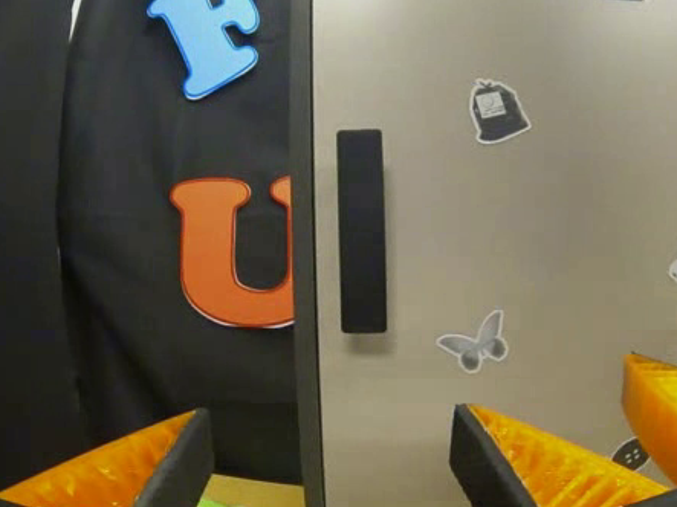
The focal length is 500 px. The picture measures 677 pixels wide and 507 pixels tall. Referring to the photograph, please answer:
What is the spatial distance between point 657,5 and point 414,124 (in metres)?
0.249

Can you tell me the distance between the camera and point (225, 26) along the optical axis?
2.809ft

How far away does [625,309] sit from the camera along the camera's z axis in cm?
30.9

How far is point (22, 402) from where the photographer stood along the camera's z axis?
2.448 ft

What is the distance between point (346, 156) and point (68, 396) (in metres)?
0.855

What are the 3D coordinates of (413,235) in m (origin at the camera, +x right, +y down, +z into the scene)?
(0.049, -0.013, 0.319)

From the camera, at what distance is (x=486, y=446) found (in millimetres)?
122

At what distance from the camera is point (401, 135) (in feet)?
1.042

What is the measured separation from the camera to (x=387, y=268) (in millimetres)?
321

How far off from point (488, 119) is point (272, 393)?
0.664m

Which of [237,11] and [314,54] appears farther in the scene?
[237,11]

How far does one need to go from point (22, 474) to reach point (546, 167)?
1035 mm

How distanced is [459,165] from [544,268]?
0.099m

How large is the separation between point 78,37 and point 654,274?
3.686 feet

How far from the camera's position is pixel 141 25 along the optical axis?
86.9 cm

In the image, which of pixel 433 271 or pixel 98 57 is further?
pixel 98 57

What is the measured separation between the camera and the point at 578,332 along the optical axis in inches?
12.32

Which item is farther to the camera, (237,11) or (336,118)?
(237,11)

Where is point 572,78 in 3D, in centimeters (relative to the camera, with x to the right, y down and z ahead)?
(17.0, -13.9, 30.3)

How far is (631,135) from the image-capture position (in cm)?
30.1

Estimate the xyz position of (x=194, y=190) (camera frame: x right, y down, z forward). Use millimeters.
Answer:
(-257, -125, 840)
